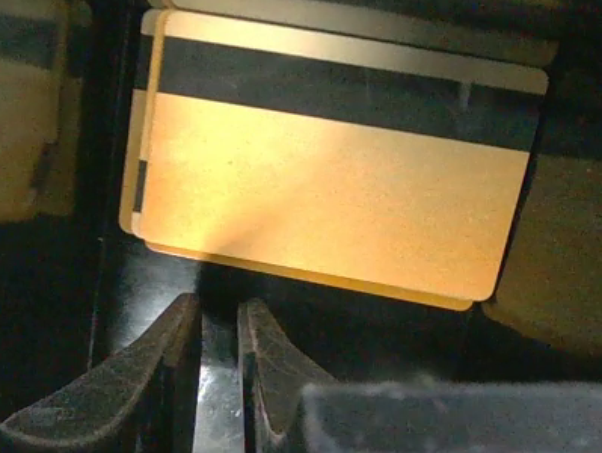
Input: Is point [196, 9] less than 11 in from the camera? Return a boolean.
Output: True
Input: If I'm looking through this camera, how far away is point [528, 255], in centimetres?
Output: Maybe 13.2 cm.
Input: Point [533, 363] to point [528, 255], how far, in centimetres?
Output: Looks like 2.3 cm.
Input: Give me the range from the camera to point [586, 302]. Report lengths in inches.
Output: Looks like 4.3 in.
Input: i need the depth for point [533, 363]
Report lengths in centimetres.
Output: Depth: 12.3 cm.
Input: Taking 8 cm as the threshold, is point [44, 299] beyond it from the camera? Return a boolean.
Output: True
